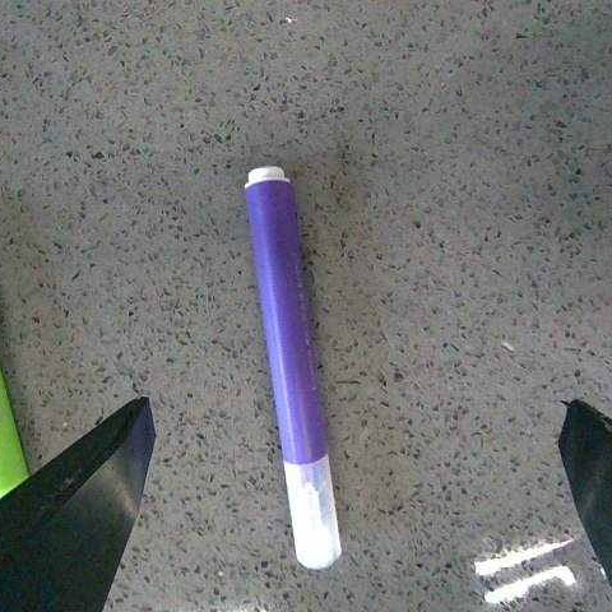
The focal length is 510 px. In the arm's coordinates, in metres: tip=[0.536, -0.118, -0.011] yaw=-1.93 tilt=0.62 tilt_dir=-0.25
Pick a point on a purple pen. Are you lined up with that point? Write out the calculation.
Purple pen: pixel (269, 190)
Where the gripper would land if it went straight down: (345, 396)
Gap right in the picture ≈ -0.026 m
Gap up in the picture ≈ 0.066 m
Picture right, in the arm's axes = (cos(yaw), sin(yaw)) = (cos(-1.93), sin(-1.93)) = (-0.352, -0.936)
Picture up, in the arm's axes = (-sin(yaw), cos(yaw)) = (0.936, -0.352)
Move = gap right × picture right + gap up × picture up = -0.026 × (-0.352, -0.936) + 0.066 × (0.936, -0.352) = (0.071, 0.001) m
New position = tip + move = (0.536, -0.118) + (0.071, 0.001) = (0.607, -0.117) m
Length of the move = √(0.071² + 0.001²) = 0.071 m
Lined up (within 0.02 m)? 0.071 ≥ 0.02, so no
